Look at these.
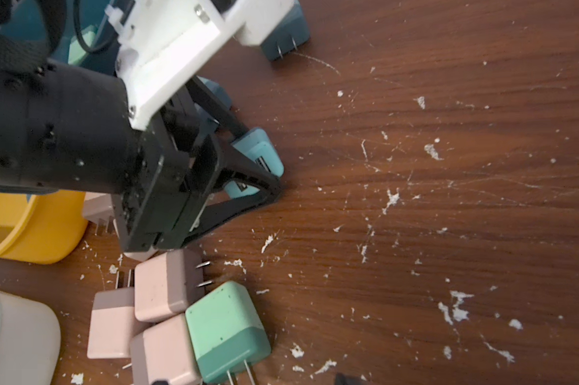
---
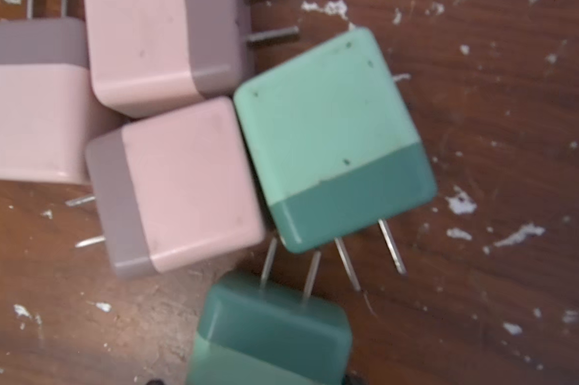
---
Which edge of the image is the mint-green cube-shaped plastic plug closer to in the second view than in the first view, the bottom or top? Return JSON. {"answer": "top"}
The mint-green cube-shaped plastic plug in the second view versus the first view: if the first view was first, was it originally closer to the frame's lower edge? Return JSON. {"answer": "yes"}
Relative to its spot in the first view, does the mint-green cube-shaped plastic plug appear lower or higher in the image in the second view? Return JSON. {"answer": "higher"}
